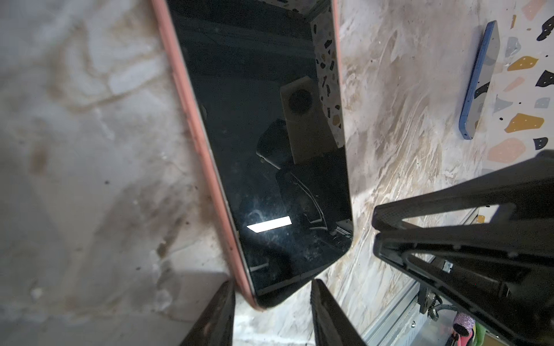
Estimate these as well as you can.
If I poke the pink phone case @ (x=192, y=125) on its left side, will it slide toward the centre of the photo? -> Yes.
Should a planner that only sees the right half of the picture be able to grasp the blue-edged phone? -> Yes.
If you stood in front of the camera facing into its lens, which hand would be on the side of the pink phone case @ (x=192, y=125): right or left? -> Right.
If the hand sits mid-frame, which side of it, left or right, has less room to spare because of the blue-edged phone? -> Right.
